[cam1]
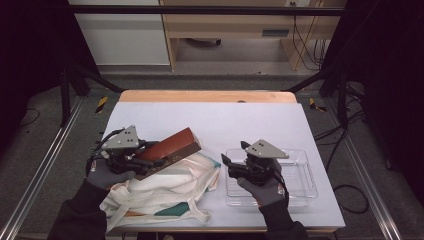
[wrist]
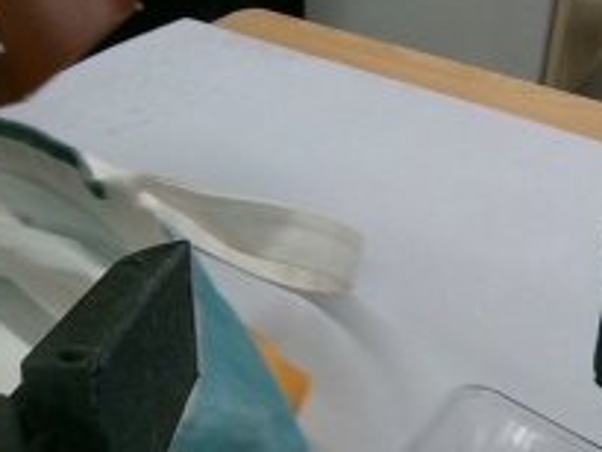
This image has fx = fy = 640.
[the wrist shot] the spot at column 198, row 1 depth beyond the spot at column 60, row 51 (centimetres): 138
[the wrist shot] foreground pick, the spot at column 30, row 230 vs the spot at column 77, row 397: spot at column 77, row 397
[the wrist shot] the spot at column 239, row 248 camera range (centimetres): 26
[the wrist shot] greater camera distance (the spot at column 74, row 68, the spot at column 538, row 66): spot at column 538, row 66
